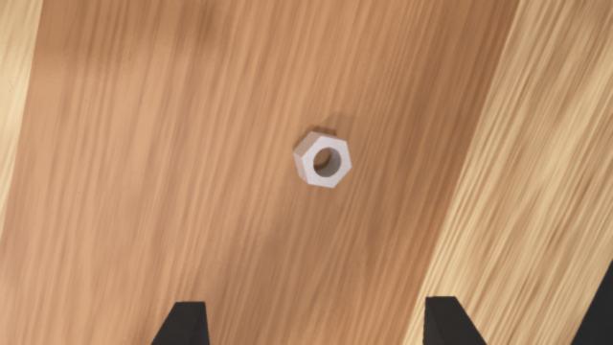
tool tip to the nut along axis (mm)	252
sideways and up-down gripper shift to pixel x=103, y=122 (mm)	140 to the left; 11 up
TCP lateral offset to pixel x=359, y=239 (mm)	44 to the right
side offset from the fingertips to the nut (mm)	19 to the right
pixel x=232, y=307 sideways distance from gripper (mm)	65 to the left
pixel x=103, y=122 distance along gripper axis (mm)	201
